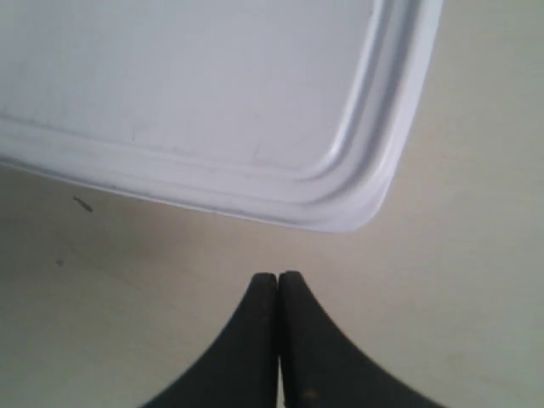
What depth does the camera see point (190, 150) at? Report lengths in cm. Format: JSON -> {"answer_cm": 13.1}
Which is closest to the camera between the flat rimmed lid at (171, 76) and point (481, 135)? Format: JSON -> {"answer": "flat rimmed lid at (171, 76)"}
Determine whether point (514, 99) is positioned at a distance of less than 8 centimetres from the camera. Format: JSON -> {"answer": false}
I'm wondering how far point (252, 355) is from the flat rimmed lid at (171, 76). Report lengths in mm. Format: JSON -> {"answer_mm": 95}
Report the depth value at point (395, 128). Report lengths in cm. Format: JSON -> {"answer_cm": 11.4}
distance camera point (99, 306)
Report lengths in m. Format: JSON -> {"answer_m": 0.207}
